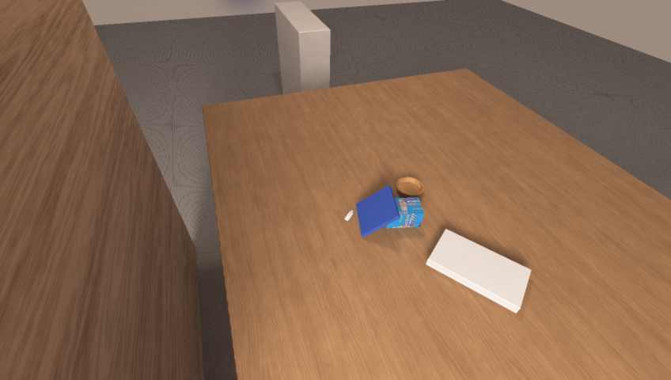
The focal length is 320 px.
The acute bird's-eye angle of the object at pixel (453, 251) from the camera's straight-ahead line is 56 deg.
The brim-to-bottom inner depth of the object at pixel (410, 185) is 12 mm.
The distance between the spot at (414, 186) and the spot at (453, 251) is 220 mm.
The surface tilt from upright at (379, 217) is 51 deg.
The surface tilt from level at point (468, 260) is 0 deg.
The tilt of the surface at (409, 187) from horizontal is 0 deg.
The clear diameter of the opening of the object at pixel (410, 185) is 65 mm.
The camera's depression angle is 44 deg.
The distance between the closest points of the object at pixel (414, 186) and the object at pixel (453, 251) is 119 mm.
